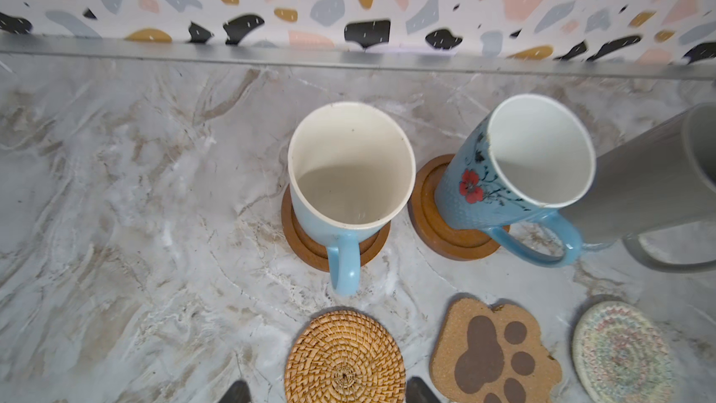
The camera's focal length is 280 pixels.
Which way should the wrist shift in the image, right or left, to go from hovering above the light blue cup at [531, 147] to hovering above the plain light blue ceramic mug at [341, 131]? Return JSON. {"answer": "left"}
For someone opposite the camera, to bring the light blue cup closer to the plain light blue ceramic mug, should I say move it to your left or right? Return JSON. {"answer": "right"}
